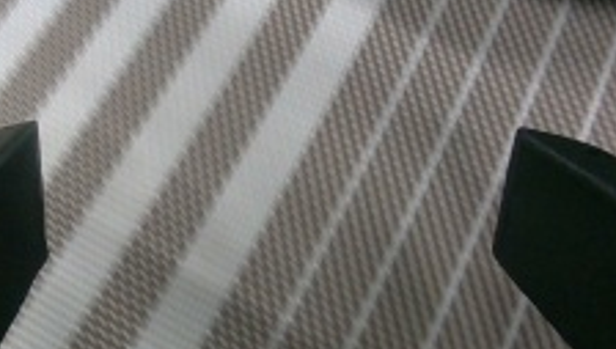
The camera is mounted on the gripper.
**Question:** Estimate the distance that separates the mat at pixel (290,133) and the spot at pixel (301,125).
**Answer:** 0.003 metres.

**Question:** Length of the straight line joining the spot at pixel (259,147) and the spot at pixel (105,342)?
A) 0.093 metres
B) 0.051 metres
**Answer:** B) 0.051 metres

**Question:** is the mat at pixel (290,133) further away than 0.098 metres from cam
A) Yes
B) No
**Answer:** A) Yes

